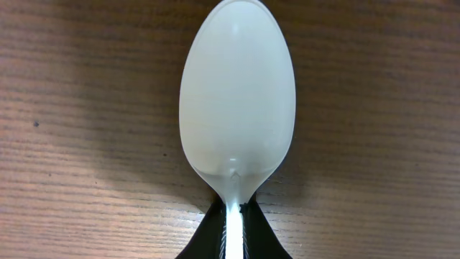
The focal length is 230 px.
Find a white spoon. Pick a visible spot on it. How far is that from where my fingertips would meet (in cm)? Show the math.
Where the fingertips would meet: at (229, 212), depth ≈ 9.5 cm
White spoon: at (237, 103), depth ≈ 7.3 cm
Ahead = object depth - fingertip depth = 7.3 - 9.5 = -2.2 cm
Right of the fingertips ≈ 0.3 cm
Down from the fingertips ≈ -4.2 cm
Distance = sqrt(ahead^2 + right^2 + down^2) = sqrt((-2.2)^2 + 0.3^2 + (-4.2)^2) = 4.8 cm
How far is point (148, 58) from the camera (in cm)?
7.1
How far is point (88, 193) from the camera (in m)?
0.09
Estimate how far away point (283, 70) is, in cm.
7.0
